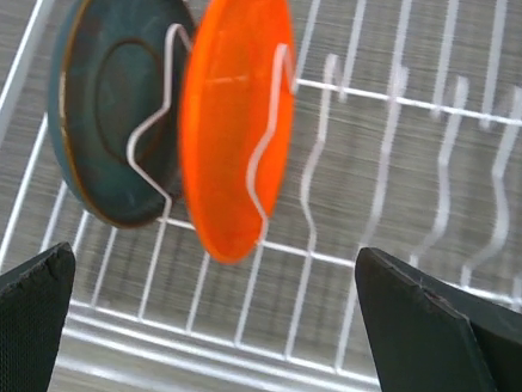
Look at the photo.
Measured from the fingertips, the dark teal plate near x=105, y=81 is 13 cm away.
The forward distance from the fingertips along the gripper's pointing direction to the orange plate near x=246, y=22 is 14 cm.
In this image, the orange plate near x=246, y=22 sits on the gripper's right.
